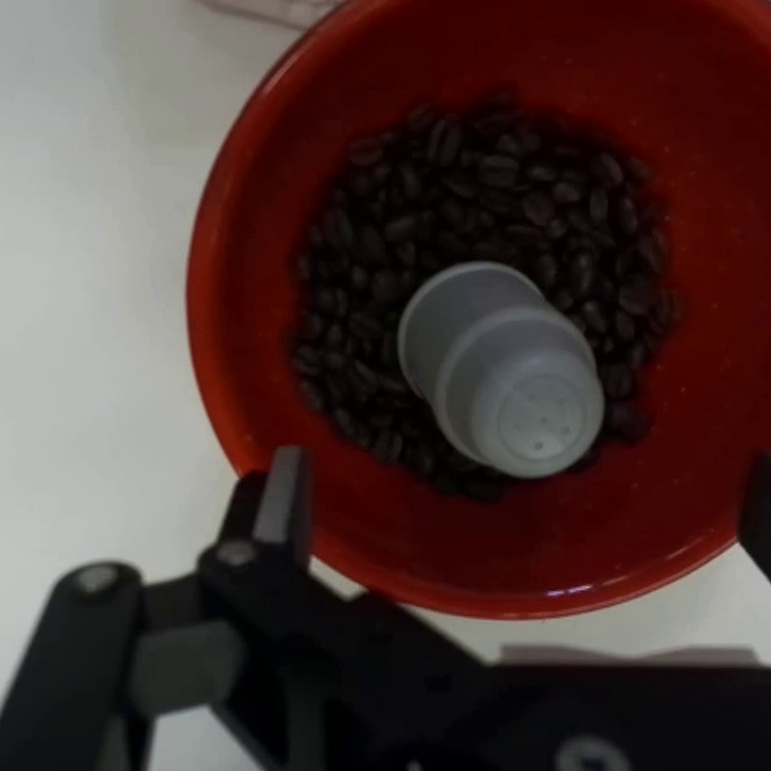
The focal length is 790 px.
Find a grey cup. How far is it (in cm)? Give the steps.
Pixel: (501, 376)
Edge pixels: (435, 418), (571, 322)
Span in the image = sqrt((571 - 435)^2 + (418 - 322)^2) = 166 px
Real span ≈ 3.9 cm
Depth = focal length * real span / span in the image = 790 * 3.9 / 166 = 18.6 cm
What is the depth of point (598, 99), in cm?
21.1
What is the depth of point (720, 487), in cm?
21.6
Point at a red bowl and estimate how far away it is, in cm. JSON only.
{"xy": [761, 245], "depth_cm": 21.0}
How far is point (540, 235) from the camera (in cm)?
22.3
